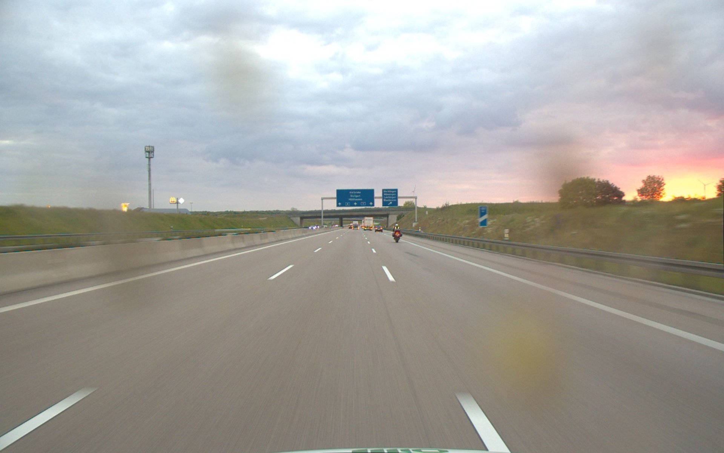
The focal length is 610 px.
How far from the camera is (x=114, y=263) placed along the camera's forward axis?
1846 centimetres

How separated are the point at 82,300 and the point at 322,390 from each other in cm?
800

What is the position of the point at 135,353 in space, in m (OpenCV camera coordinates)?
(-2.74, 1.47, 7.19)

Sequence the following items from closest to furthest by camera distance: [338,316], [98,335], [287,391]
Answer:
1. [287,391]
2. [98,335]
3. [338,316]

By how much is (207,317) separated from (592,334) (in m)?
5.99

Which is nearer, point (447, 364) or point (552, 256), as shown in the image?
point (447, 364)

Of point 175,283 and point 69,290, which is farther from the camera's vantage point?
point 175,283

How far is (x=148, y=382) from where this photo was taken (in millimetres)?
5889

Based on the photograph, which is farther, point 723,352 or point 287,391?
point 723,352

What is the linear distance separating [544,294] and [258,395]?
982cm

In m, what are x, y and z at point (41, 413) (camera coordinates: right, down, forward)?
(-2.62, 1.46, 4.87)

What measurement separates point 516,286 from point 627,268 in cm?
660

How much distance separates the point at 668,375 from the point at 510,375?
1.67 m

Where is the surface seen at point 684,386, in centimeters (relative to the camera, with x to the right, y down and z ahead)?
(309, 152, 595)

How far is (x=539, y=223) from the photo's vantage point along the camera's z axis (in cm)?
4487

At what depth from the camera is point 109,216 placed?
77528 millimetres

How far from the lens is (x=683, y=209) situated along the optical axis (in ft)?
85.2

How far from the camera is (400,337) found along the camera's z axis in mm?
8309

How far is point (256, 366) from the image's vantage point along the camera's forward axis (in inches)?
260

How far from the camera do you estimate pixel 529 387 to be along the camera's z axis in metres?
5.83

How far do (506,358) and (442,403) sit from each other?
207cm

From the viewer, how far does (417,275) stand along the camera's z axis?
1873cm

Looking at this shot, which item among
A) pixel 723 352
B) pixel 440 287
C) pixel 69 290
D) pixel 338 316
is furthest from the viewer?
pixel 440 287
